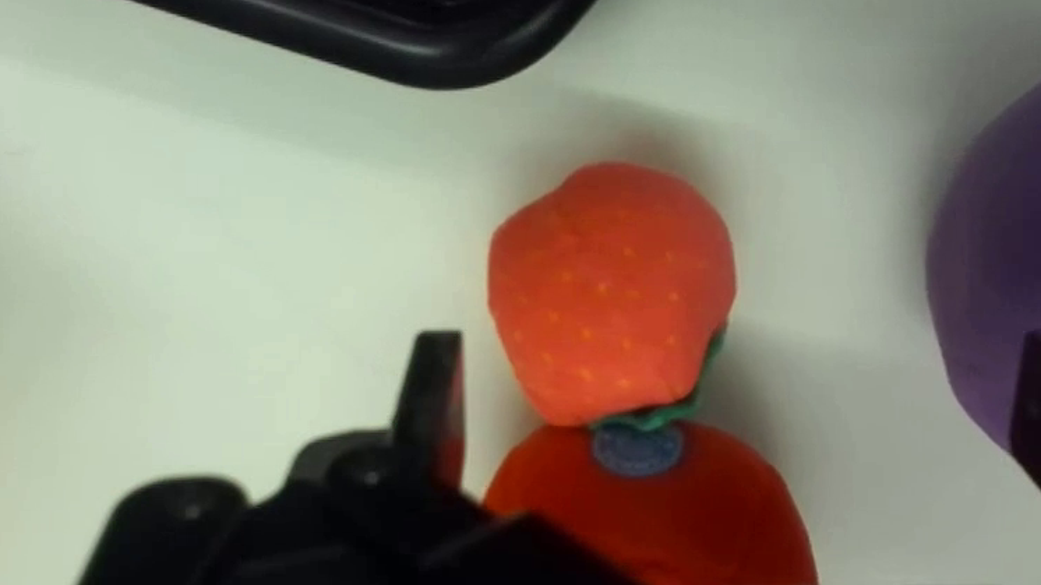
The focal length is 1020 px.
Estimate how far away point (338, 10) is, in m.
0.217
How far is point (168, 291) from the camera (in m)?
0.266
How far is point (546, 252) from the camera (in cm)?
21.6
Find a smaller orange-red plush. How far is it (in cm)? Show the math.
Position in the image: (695, 528)
Edge pixels: (533, 433), (816, 577)
Size in pixels = sqrt((816 - 533)^2 + (577 - 433)^2) = 318 px
Physical size: about 6.9 cm
Distance from the camera = focal length * physical size / size in pixels = 1020 * 6.9 / 318 = 22.1 cm
